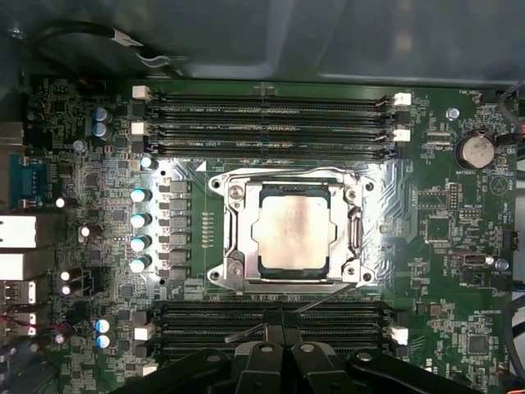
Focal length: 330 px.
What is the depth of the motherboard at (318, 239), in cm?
19.7
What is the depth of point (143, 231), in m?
0.199
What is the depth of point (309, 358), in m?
0.107
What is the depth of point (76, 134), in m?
0.197
